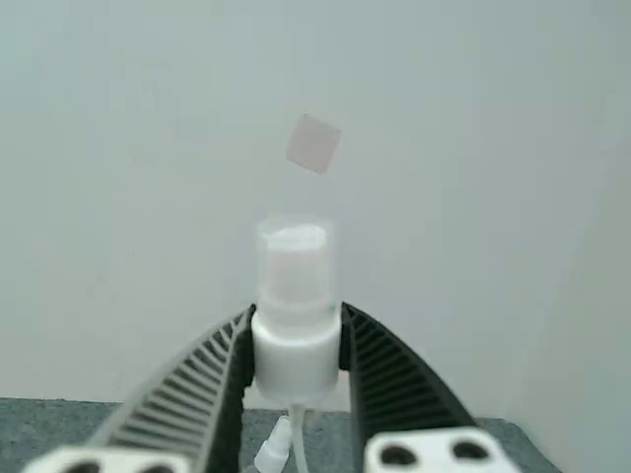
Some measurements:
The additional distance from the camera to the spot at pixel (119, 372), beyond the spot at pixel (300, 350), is 0.428 metres.
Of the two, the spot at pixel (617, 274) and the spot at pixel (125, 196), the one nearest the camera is the spot at pixel (125, 196).
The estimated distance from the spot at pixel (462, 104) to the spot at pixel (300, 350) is 0.549 metres.
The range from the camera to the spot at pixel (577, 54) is 0.614 metres.
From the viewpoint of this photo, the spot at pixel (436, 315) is 0.684 metres away.
